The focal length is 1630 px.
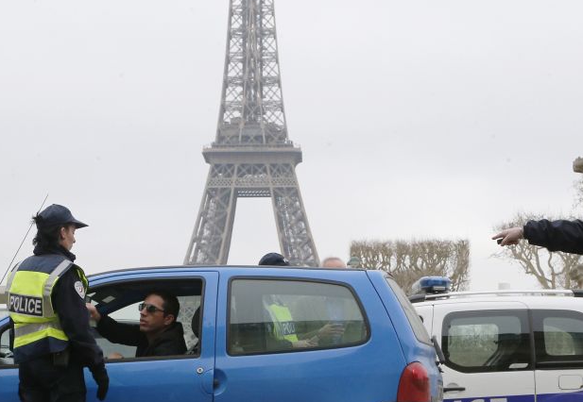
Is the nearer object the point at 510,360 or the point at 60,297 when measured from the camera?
the point at 60,297

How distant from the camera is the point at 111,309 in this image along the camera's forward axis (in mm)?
8833

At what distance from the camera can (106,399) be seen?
8197 mm

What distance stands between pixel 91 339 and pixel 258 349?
0.89m

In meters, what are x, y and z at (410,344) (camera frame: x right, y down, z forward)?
(0.60, 0.73, 8.25)

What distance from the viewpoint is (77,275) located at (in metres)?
8.02

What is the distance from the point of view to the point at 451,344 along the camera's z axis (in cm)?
1203

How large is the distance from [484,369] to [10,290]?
483 centimetres

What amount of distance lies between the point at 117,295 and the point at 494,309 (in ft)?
13.7

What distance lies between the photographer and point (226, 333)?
829cm

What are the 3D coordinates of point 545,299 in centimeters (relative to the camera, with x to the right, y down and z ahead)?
(192, 74, 1223)

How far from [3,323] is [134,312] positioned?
73 cm

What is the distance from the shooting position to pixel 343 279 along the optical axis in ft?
27.6

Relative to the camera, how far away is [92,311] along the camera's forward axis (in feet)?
28.1

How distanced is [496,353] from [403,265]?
186ft

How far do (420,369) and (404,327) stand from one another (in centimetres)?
25

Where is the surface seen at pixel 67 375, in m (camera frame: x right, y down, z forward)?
(-1.09, 0.85, 7.94)

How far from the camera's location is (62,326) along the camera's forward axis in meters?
7.93

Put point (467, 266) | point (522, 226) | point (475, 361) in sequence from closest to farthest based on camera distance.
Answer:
point (522, 226) < point (475, 361) < point (467, 266)

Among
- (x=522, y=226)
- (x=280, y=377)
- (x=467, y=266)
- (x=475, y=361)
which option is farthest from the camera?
(x=467, y=266)

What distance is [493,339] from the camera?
12066 millimetres

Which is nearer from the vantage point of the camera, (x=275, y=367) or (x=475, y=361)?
(x=275, y=367)
